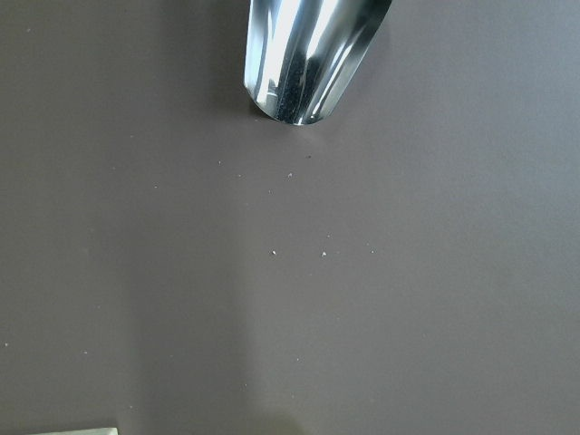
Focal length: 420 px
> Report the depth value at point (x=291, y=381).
About 33.8 cm.
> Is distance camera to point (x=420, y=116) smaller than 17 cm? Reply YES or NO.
NO.
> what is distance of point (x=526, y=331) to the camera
About 33.3 cm.
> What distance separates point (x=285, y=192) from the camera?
About 33.1 cm.
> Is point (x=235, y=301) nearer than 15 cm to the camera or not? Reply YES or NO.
NO.
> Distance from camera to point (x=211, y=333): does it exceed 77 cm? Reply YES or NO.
NO.
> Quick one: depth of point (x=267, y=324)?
About 33.6 cm.
